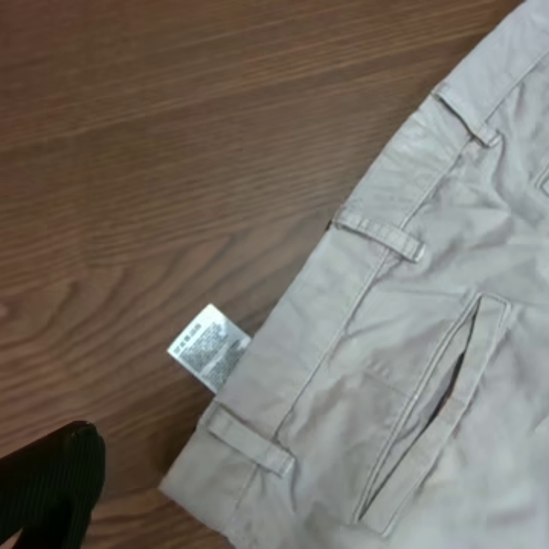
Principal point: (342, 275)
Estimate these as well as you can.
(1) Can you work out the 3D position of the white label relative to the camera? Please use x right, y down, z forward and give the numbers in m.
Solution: -0.076, 0.040, 0.284
